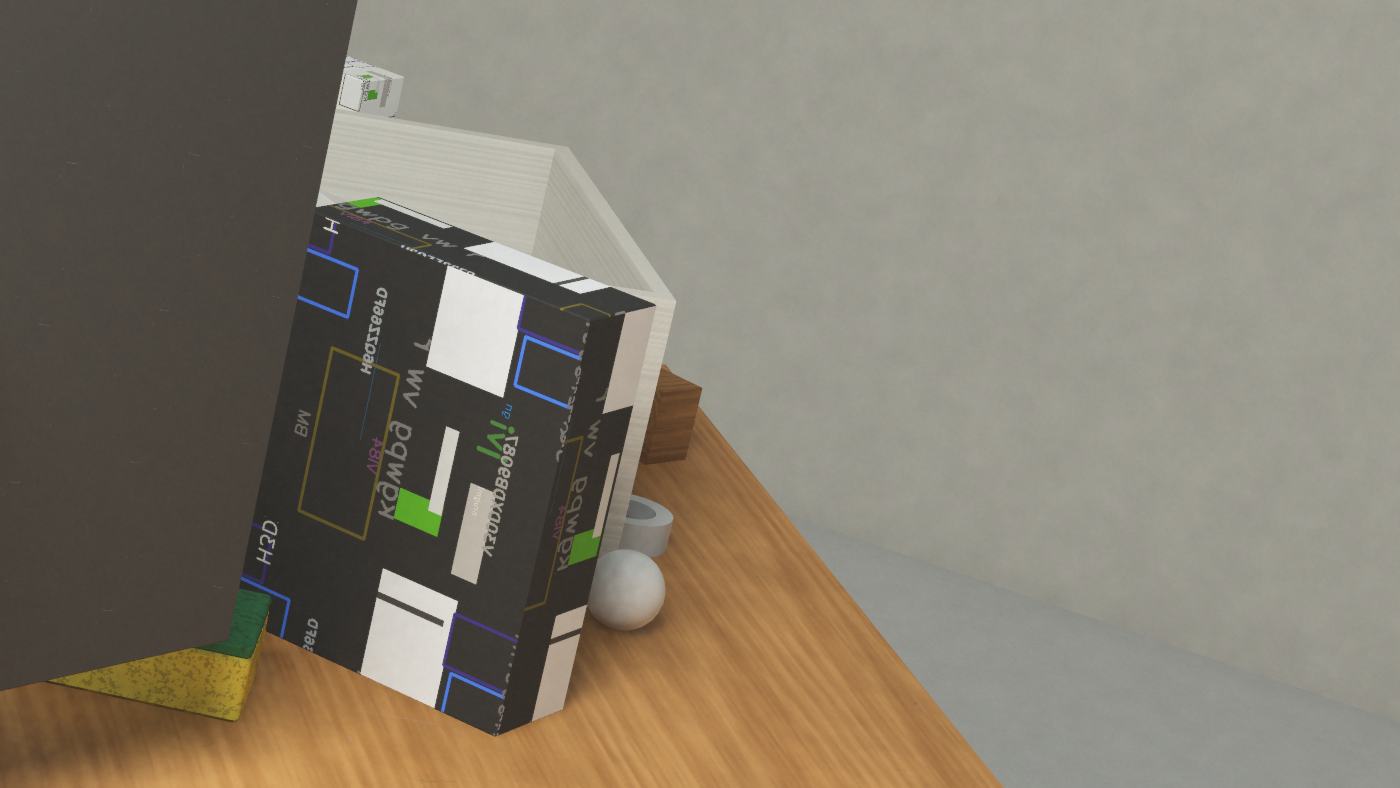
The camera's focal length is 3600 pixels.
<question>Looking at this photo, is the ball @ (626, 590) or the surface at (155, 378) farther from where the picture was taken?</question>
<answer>The ball @ (626, 590)</answer>
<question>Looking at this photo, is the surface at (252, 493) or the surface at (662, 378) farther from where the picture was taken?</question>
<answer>The surface at (662, 378)</answer>
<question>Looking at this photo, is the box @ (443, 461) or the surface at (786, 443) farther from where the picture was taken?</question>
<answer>The surface at (786, 443)</answer>
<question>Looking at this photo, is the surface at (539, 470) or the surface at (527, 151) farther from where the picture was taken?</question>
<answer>The surface at (527, 151)</answer>
